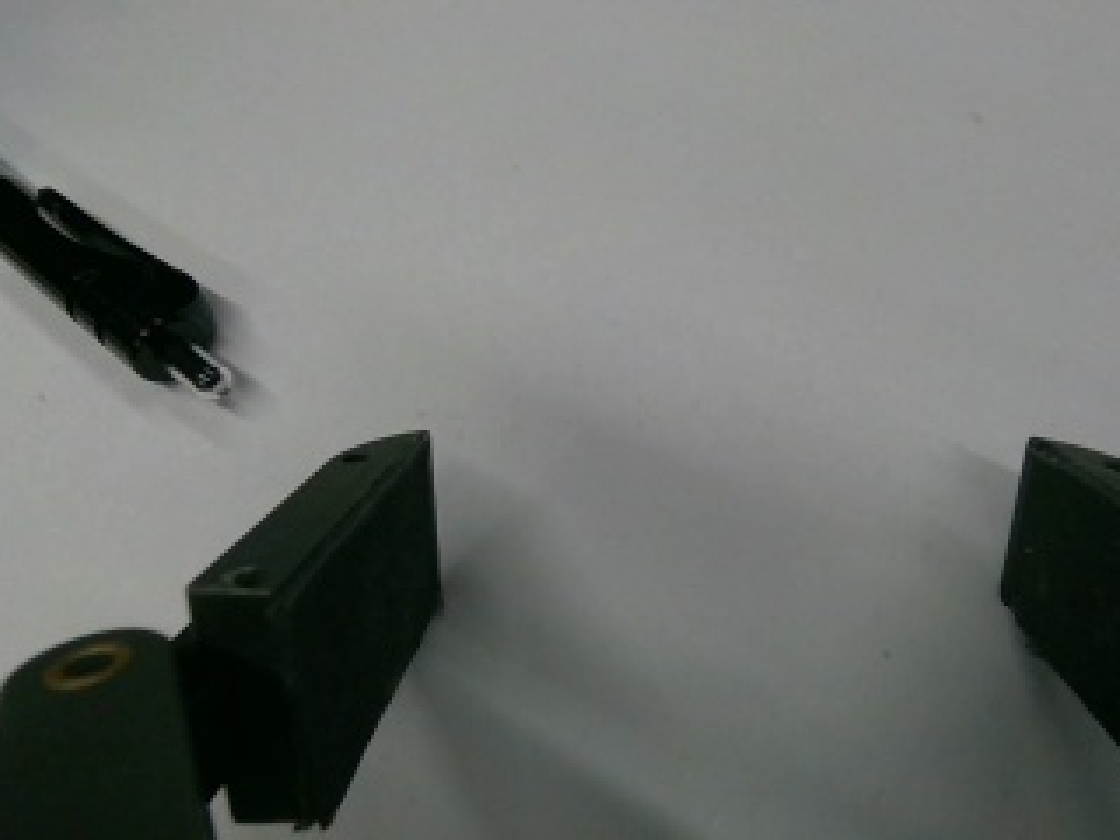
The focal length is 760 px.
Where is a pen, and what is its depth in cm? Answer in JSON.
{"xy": [124, 292], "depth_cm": 11.5}
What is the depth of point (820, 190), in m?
0.139
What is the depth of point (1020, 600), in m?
0.098
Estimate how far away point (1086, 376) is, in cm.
11.9
